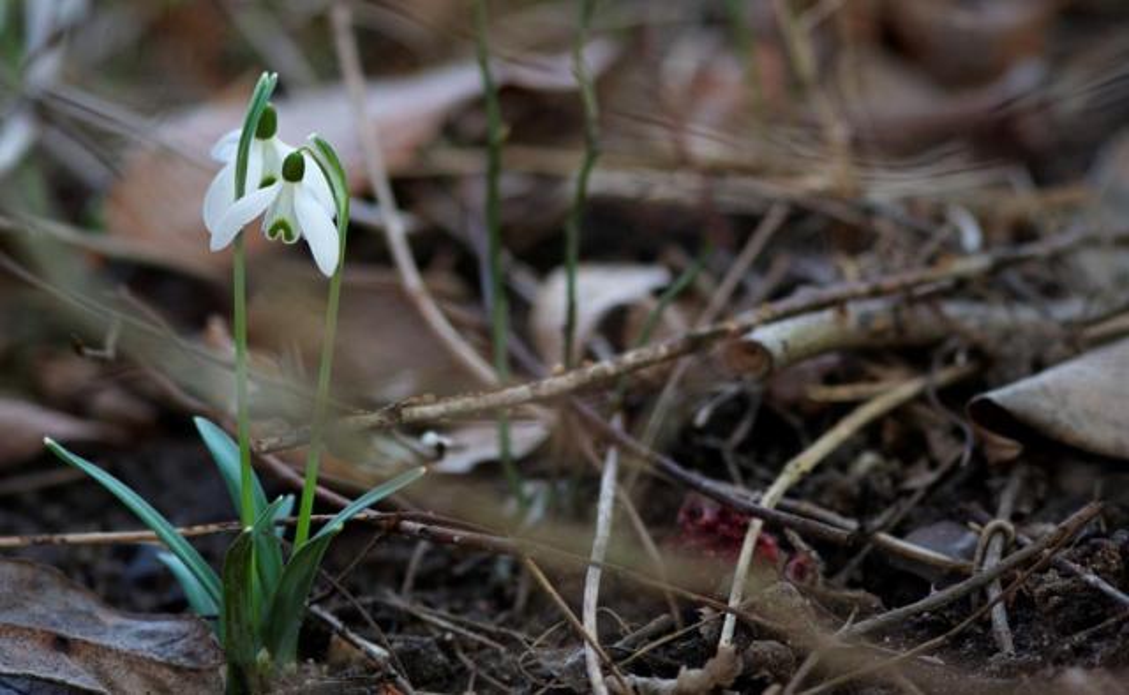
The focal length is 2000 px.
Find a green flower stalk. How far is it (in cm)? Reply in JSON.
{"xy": [258, 551], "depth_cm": 39.0}
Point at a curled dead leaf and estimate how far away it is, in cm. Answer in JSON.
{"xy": [325, 113], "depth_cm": 63.4}
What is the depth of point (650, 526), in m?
0.459
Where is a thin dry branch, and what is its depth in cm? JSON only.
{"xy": [687, 344], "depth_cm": 44.8}
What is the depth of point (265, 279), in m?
0.577
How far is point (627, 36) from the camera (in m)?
0.730
